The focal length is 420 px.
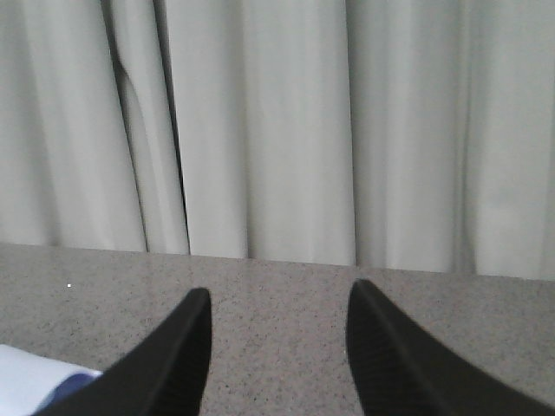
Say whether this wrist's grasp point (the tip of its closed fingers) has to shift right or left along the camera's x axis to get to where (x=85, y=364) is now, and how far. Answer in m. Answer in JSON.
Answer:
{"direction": "left", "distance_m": 0.199}

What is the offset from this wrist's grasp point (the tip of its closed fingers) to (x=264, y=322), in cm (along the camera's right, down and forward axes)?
(-1.9, 11.3, 38.0)

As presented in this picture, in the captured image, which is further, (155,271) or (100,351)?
(155,271)

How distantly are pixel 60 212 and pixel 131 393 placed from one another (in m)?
0.755

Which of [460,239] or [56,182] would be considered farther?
[56,182]

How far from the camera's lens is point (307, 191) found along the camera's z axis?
626 millimetres

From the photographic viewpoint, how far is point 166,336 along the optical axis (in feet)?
0.283

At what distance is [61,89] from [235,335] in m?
0.475

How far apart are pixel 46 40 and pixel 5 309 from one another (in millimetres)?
397

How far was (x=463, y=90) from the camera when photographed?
0.556m

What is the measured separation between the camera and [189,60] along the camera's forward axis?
58.4 centimetres

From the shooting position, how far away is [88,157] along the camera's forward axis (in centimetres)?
68.0

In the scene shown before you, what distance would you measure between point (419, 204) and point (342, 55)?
23.0 cm

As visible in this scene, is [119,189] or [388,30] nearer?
[388,30]

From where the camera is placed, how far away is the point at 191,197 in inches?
25.58

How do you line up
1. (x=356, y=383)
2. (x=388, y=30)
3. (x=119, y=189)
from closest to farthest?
(x=356, y=383) → (x=388, y=30) → (x=119, y=189)

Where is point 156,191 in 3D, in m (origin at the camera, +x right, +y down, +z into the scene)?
(-0.196, -0.012, 0.672)

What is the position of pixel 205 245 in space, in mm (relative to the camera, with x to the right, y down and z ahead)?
(-119, 74, 675)

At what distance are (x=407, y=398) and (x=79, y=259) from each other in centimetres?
69.6

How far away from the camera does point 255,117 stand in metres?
0.626

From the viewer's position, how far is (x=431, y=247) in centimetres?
61.0

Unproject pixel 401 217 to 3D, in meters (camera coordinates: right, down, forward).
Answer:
(0.171, 0.027, 0.605)

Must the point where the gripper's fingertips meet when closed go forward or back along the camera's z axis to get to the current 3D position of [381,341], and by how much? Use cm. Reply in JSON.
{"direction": "back", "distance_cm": 3.0}

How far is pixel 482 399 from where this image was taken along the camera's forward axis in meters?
0.064

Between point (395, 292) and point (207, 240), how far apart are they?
0.968ft

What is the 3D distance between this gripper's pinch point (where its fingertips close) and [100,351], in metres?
0.408

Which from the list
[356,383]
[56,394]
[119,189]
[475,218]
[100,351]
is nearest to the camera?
[356,383]
